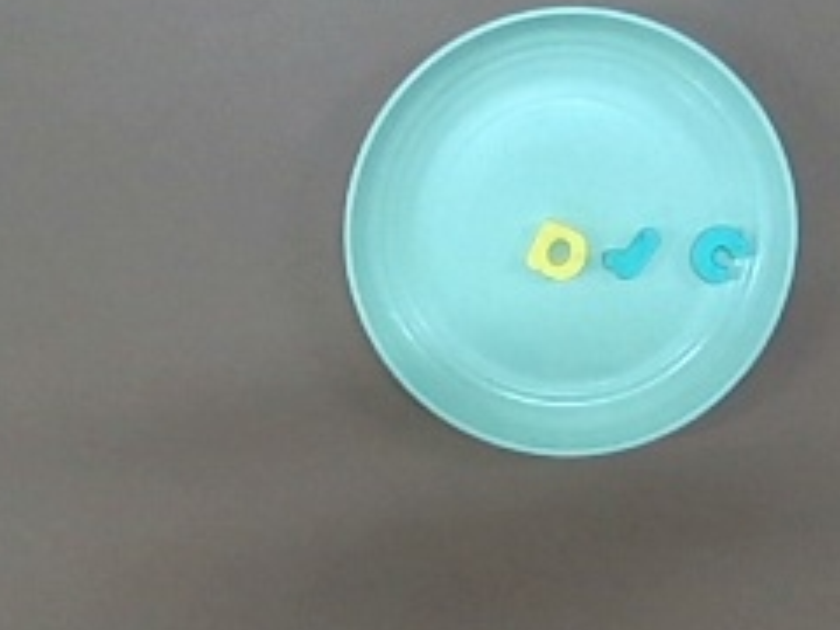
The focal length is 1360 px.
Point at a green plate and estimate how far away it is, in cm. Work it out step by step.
Location: (565, 113)
Opposite edges: (344, 232), (799, 232)
Apparent size = 799 − 344 = 455 px
True size ≈ 19.8 cm
Distance from the camera = focal length × true size / apparent size = 1360 × 19.8 / 455 = 59.2 cm
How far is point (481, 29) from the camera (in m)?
0.570
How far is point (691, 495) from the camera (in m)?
0.641
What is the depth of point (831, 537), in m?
0.644
